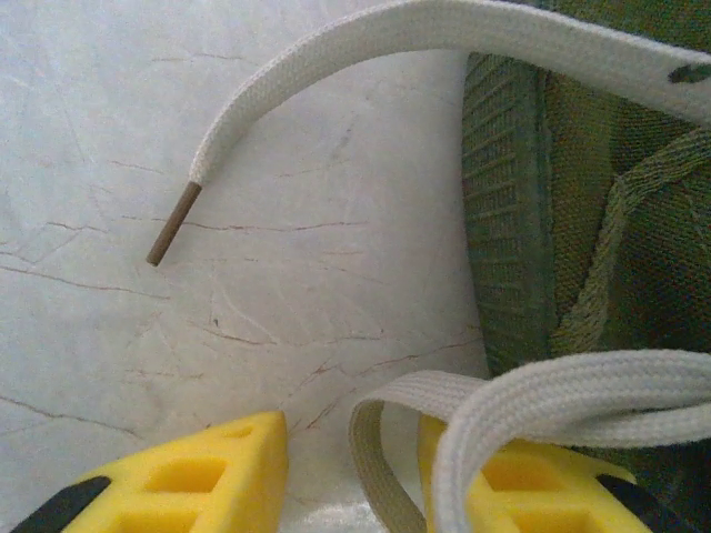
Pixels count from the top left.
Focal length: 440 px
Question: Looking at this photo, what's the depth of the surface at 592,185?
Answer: 8 centimetres

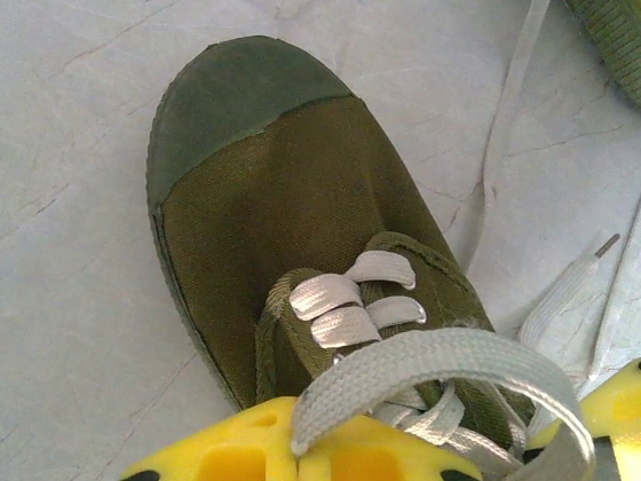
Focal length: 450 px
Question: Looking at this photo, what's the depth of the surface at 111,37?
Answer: 19 centimetres

